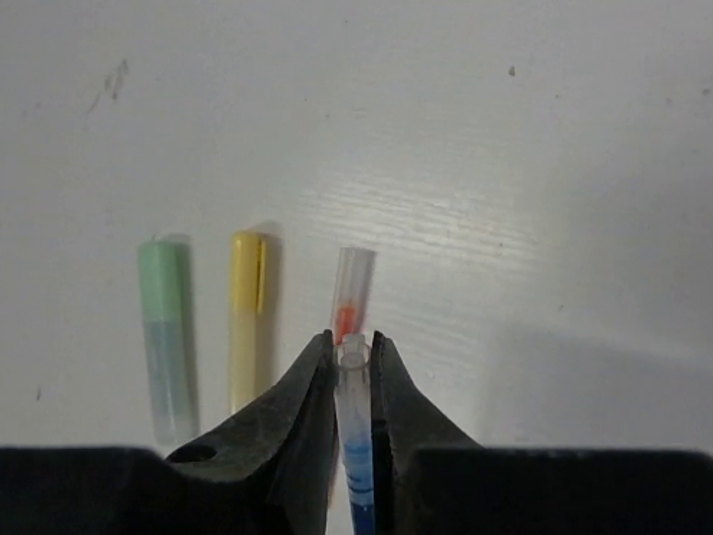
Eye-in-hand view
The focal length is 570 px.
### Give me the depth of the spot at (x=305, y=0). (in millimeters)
The spot at (x=305, y=0) sits about 303 millimeters away.

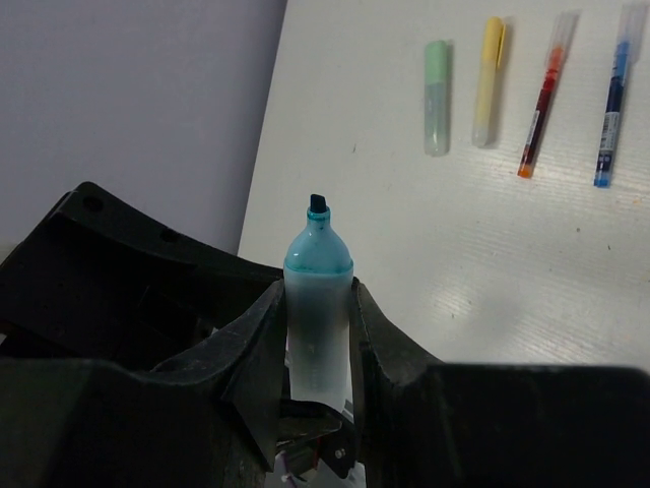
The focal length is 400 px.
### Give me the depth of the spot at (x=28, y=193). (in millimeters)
The spot at (x=28, y=193) sits about 520 millimeters away.

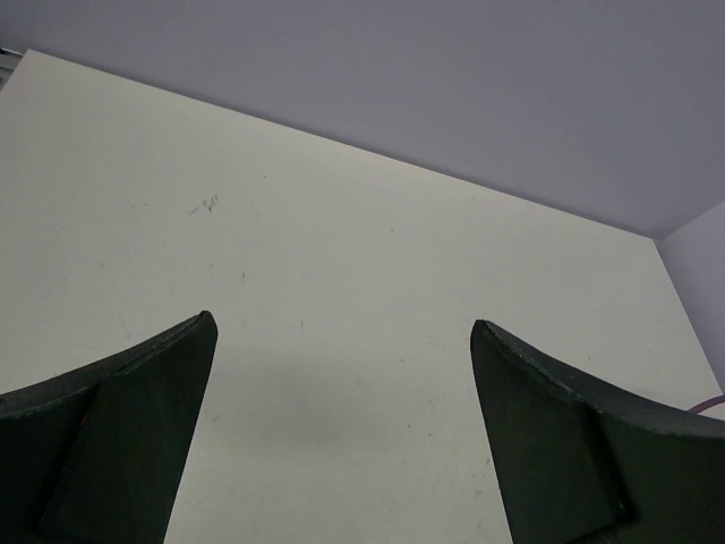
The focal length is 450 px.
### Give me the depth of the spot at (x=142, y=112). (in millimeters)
The spot at (x=142, y=112) sits about 560 millimeters away.

